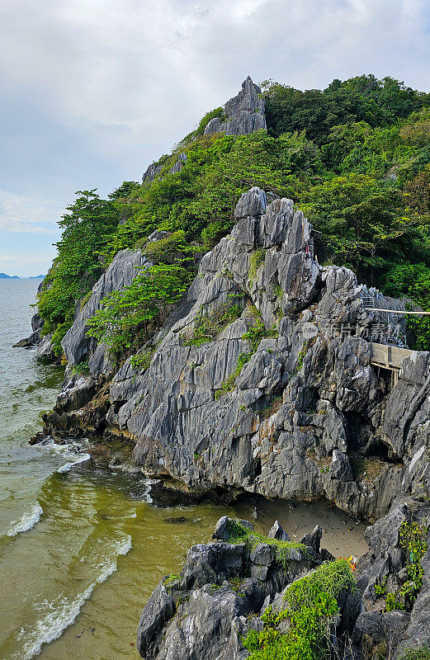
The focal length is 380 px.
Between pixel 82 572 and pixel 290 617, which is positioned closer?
pixel 290 617

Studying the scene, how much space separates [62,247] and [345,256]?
2714cm

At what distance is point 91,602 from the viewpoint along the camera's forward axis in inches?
511

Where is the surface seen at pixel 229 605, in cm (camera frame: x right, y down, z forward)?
(35, 643, 882)

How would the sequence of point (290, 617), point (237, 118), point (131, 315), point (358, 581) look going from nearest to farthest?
point (290, 617)
point (358, 581)
point (131, 315)
point (237, 118)

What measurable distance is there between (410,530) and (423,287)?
13781 mm

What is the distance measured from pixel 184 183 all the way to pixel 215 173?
5.21 m

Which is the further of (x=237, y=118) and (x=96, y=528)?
(x=237, y=118)

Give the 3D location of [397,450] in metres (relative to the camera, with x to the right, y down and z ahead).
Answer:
(7.15, 4.71, 14.80)

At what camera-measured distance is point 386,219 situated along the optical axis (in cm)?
2350

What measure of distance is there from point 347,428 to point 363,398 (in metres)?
1.53

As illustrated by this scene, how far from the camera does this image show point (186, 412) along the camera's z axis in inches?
792

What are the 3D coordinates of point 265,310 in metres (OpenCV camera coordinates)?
(2.60, -1.00, 19.47)

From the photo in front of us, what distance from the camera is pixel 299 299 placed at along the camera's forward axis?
18094 mm

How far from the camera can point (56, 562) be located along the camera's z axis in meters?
14.9

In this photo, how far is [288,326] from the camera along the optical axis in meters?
18.2

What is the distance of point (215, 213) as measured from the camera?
87.5ft

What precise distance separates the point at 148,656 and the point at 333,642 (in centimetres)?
542

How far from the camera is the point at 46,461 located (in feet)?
75.0

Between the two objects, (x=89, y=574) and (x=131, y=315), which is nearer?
(x=89, y=574)

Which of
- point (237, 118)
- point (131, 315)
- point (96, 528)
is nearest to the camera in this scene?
point (96, 528)

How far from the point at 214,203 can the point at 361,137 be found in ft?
88.6

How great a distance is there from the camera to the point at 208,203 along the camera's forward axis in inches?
1063
